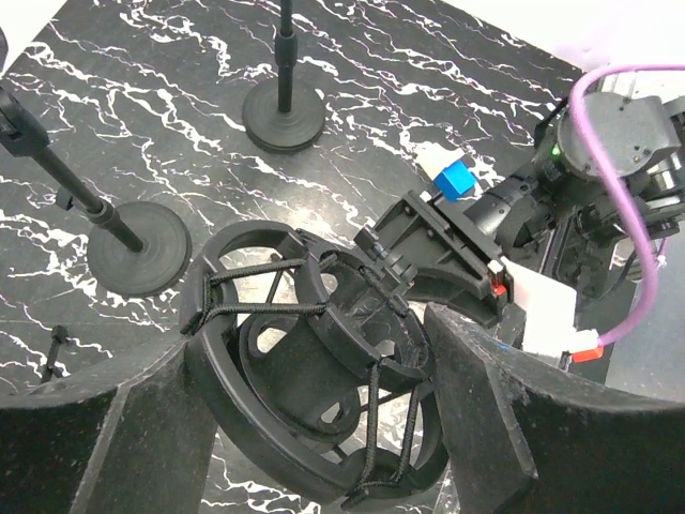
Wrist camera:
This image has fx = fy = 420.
Tell which is farther away: point 34,138 or point 558,323.
Options: point 558,323 | point 34,138
-> point 558,323
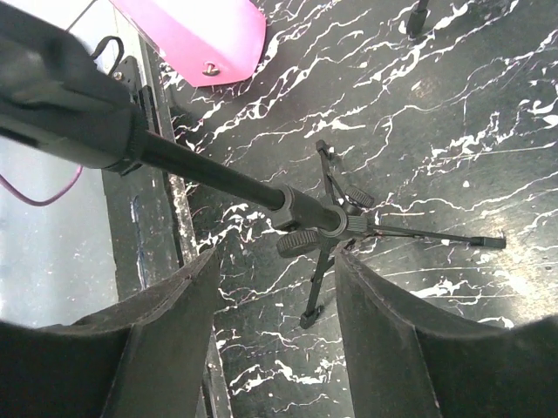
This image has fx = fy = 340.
Tell which is farther away: point 478,81 or point 438,312.
Options: point 438,312 | point 478,81
-> point 478,81
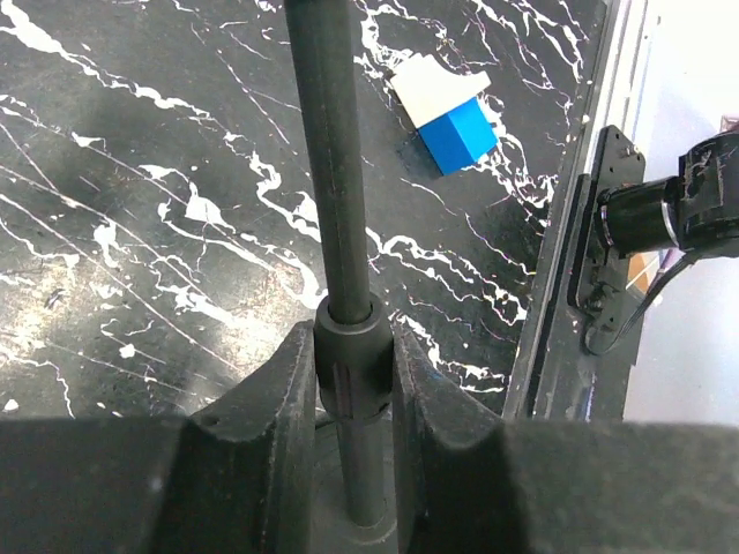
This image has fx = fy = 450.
Tell which is farther away: point 456,248 or point 397,341.
Options: point 456,248 | point 397,341
-> point 456,248
